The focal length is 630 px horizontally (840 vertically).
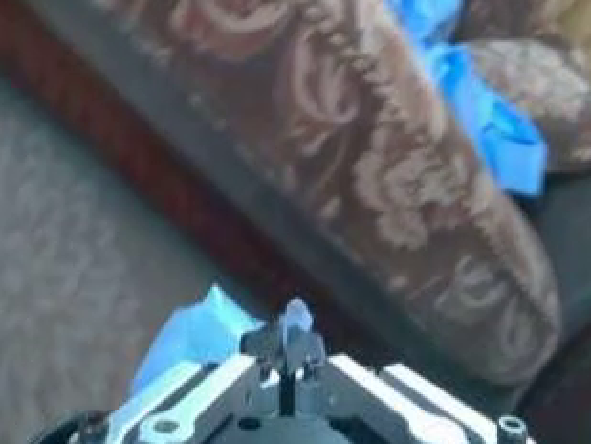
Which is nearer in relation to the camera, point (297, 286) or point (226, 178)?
point (226, 178)

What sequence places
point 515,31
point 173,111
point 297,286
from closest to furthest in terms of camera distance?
point 173,111, point 297,286, point 515,31

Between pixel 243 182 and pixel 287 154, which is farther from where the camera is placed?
pixel 243 182

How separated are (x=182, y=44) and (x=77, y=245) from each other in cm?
31.3

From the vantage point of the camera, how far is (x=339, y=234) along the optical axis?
36.70 inches

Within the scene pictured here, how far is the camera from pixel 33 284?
0.80m

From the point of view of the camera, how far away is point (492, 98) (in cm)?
129.1

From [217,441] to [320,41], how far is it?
0.67 m

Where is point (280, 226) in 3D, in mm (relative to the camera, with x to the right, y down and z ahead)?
(-27, 4, 1031)

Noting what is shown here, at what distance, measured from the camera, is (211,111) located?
2.584 ft

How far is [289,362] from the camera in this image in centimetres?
18.8

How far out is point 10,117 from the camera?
877 millimetres

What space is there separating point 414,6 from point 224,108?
57.6 cm

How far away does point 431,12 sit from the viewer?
48.88 inches

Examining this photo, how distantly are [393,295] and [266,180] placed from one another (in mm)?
264

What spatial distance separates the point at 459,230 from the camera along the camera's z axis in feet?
3.33

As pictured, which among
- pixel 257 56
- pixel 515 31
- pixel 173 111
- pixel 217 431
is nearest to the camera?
pixel 217 431

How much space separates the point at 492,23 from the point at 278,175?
96.2 centimetres

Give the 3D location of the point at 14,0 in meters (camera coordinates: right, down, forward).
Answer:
(-0.352, -0.207, 0.738)

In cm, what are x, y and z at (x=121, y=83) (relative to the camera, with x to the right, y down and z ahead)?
(-24.0, -14.4, 83.3)

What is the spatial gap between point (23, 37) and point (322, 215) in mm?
444

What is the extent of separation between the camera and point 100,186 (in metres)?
0.99

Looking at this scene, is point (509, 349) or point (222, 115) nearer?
point (222, 115)
